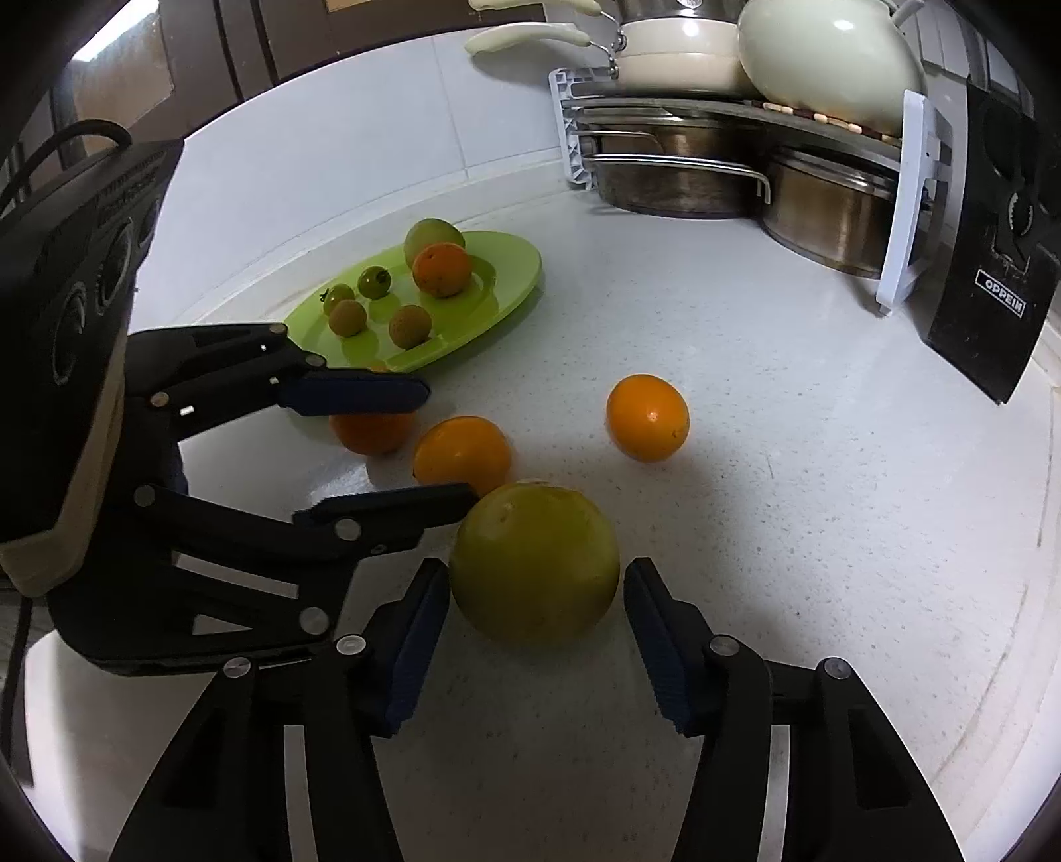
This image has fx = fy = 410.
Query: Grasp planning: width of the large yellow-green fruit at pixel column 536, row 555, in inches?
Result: 1.8 inches
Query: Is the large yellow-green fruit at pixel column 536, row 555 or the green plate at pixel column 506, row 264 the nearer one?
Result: the large yellow-green fruit
